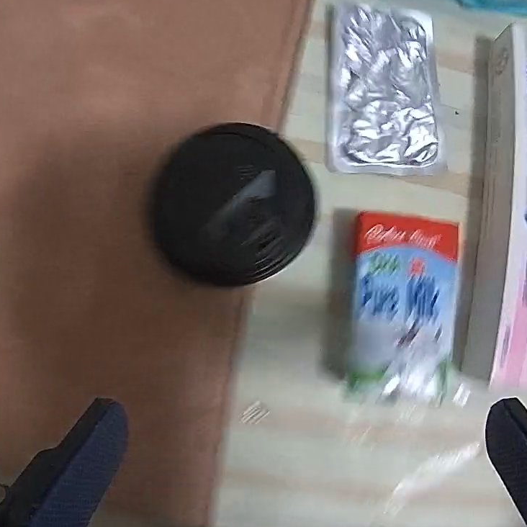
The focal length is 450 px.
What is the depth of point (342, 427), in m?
0.235
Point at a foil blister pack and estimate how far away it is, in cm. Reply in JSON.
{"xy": [385, 91], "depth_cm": 24.8}
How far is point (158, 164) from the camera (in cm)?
23.9
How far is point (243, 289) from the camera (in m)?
0.237
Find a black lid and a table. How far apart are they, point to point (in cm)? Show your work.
Black lid: pixel (233, 202), depth ≈ 23.3 cm
Table: pixel (360, 476), depth ≈ 23.4 cm
Offset across the image ≈ 16.8 cm
Depth offset = 23.4 - 23.3 = 0.1 cm
Total distance = √(offset across the image² + depth offset²) = √(16.8² + 0.1²) = 16.8 cm
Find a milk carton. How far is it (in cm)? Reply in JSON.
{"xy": [399, 300], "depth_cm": 21.4}
